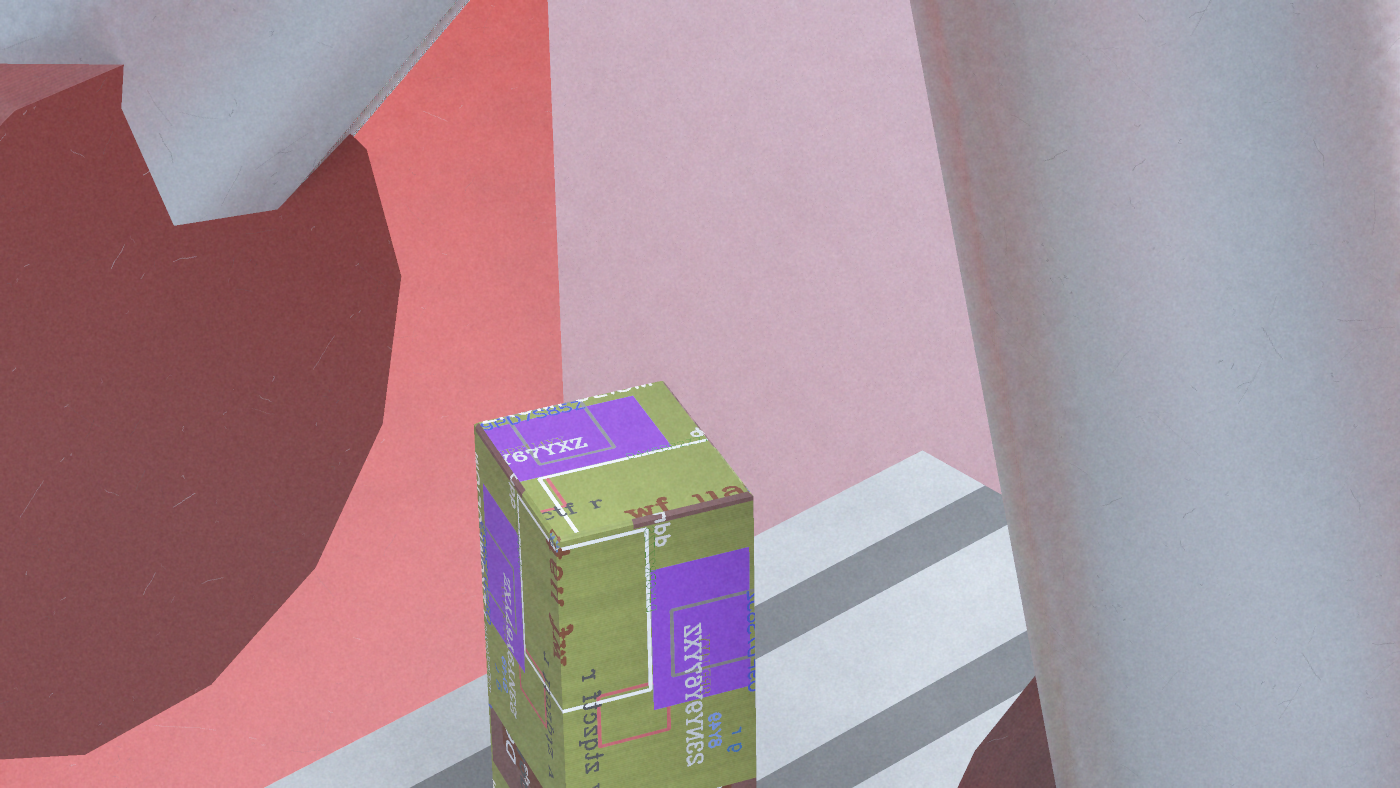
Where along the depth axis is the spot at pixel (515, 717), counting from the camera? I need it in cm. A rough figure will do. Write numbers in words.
Eighty-two centimetres

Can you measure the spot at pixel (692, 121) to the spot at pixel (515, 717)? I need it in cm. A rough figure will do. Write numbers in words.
One hundred fifty-eight centimetres

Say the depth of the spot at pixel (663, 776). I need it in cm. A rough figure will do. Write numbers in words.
Eighty centimetres

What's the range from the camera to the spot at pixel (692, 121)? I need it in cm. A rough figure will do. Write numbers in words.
Two hundred thirty-eight centimetres

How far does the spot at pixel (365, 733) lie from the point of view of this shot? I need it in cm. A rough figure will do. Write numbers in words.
Two hundred forty-one centimetres

